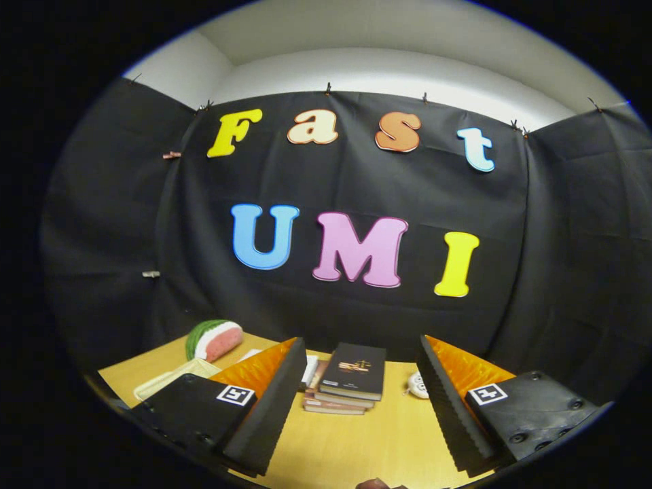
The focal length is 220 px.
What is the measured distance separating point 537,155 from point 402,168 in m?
0.760

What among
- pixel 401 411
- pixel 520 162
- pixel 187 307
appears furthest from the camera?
pixel 187 307

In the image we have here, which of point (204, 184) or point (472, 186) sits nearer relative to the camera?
point (472, 186)

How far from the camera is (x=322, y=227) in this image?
3.050 ft

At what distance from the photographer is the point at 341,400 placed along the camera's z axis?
0.422m

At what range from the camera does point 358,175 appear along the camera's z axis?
0.884m

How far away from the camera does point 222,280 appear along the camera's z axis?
41.07 inches

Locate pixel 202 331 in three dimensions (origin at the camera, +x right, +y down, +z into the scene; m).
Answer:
(-0.457, 0.337, 0.651)

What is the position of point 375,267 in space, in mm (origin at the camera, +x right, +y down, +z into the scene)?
(200, 106, 880)

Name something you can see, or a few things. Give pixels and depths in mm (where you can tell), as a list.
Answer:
- watermelon-slice toy (215,339): 647 mm
- tray (159,382)

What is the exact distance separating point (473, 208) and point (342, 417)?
99.8 centimetres

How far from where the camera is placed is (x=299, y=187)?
3.124ft

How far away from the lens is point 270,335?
3.264 ft

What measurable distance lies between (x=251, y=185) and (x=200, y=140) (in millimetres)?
620

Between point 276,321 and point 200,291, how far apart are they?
0.490m

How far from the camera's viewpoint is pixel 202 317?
1058 millimetres

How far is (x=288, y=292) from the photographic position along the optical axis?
3.188 ft

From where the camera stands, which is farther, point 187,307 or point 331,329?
point 187,307
